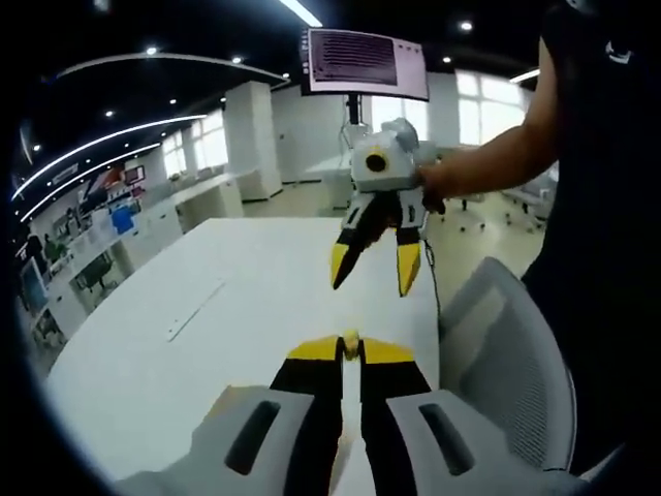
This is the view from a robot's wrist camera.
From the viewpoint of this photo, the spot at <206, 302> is 50.0 cm away.
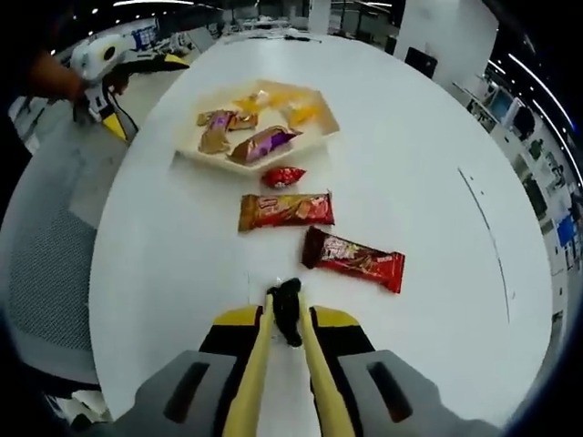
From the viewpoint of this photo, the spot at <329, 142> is 23.0 cm away.
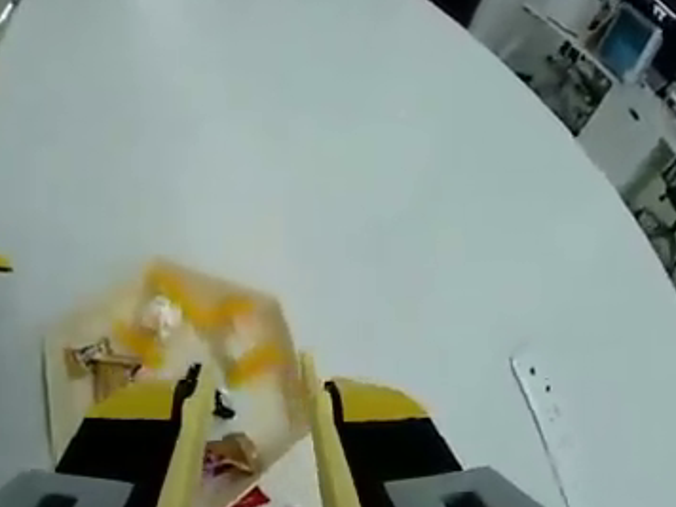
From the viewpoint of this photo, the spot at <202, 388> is 9.7 cm away.
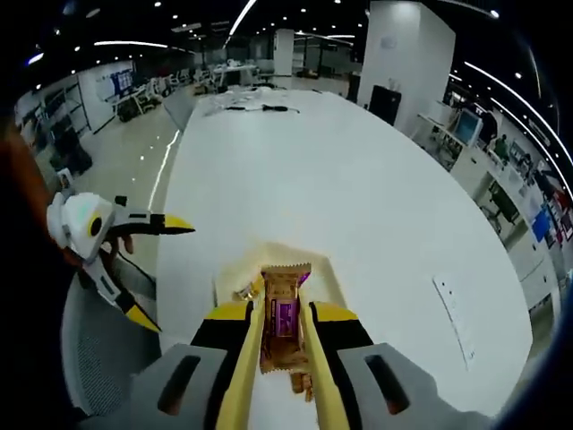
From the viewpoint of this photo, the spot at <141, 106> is 348.3 cm away.
